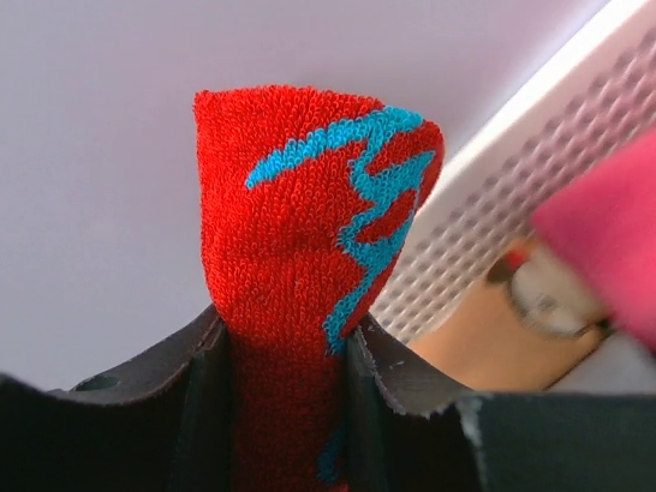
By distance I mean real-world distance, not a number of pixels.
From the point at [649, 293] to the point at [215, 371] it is 172 millimeters.
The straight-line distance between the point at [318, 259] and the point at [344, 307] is 12 millimeters.
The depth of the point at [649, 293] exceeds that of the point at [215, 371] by 85 millimeters.
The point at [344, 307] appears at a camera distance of 103 millimeters.
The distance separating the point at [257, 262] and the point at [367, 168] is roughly 30 millimeters.
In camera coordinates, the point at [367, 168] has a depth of 95 millimeters.
